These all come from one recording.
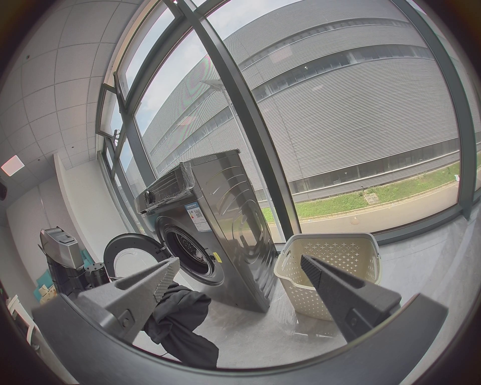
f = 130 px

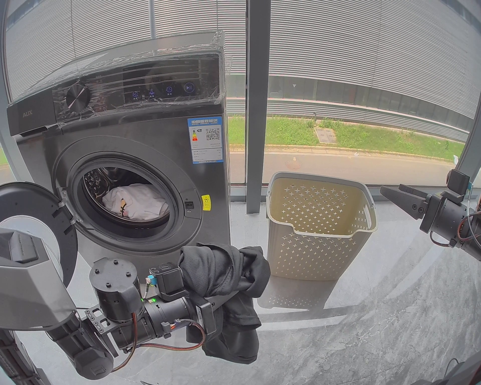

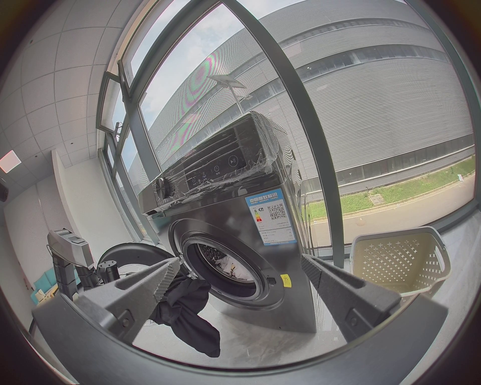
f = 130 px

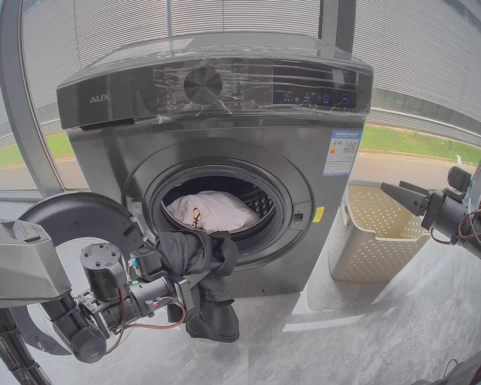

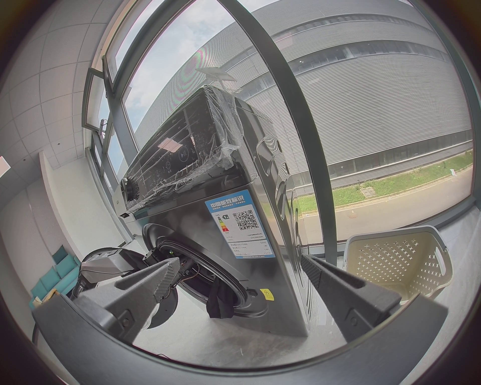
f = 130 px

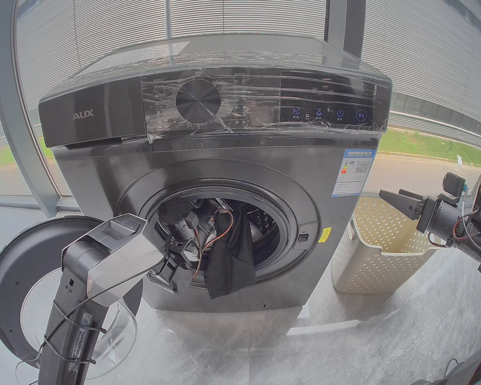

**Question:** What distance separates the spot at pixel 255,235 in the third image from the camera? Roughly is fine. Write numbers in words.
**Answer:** two hundred fifty-nine millimetres

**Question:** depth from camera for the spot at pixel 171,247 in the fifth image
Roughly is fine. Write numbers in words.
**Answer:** two hundred ninety-four millimetres

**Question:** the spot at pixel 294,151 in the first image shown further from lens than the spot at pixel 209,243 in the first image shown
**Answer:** yes

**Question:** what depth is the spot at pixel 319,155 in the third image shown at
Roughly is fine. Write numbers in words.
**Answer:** four hundred thirty-eight millimetres

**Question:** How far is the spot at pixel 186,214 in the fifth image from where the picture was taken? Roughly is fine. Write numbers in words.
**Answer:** two hundred twelve millimetres

